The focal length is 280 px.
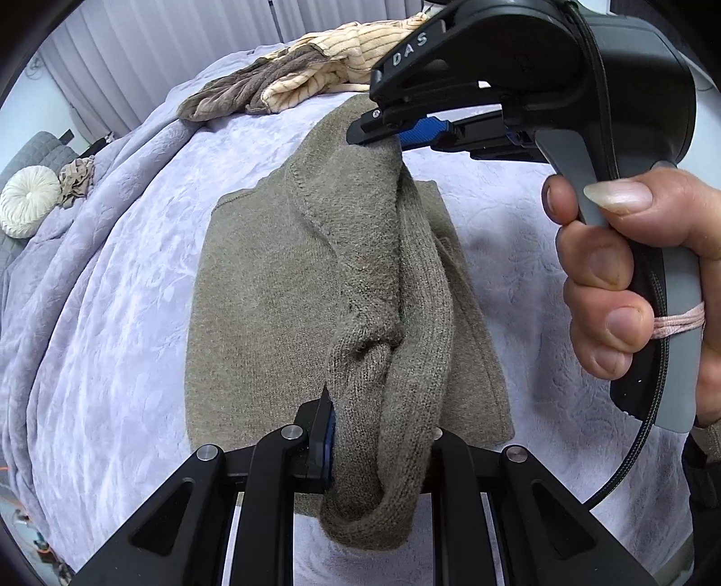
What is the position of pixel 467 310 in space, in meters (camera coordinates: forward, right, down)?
(0.153, 0.060, 0.001)

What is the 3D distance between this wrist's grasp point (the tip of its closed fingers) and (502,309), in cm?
12.1

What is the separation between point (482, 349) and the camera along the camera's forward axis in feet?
0.470

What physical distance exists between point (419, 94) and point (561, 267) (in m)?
0.188

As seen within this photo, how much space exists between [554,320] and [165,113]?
1.095m

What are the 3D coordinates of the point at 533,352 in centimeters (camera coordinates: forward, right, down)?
(16.7, 11.9, 3.1)

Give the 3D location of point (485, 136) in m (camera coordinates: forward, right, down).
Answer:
(0.111, 0.061, -0.086)

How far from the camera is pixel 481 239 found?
0.215m

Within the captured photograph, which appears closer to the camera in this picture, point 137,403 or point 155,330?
point 137,403

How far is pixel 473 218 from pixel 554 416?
0.571 feet

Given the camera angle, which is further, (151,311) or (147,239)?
(147,239)

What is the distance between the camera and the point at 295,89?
353 mm

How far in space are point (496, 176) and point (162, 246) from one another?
0.398 m

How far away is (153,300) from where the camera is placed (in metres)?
0.254

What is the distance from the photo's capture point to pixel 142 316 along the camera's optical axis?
0.820 feet

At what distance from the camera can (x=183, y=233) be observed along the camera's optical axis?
0.931ft

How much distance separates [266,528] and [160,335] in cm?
27.2

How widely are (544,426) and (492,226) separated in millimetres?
167

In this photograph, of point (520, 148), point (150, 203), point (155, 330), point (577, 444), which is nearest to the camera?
point (520, 148)

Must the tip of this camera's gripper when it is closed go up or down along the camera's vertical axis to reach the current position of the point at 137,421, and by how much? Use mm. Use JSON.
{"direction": "down", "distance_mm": 79}

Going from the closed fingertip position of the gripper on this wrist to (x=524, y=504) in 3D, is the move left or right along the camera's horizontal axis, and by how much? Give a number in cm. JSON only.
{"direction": "right", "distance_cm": 3.9}

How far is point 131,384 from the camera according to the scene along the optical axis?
21.5 cm

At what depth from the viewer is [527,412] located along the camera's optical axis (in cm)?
15.0

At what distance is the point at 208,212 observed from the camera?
0.290m

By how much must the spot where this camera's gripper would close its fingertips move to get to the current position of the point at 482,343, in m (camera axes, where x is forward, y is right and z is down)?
(0.014, 0.067, -0.015)

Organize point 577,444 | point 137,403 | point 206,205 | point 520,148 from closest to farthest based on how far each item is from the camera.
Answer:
point 520,148 < point 577,444 < point 137,403 < point 206,205

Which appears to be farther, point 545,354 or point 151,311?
point 151,311
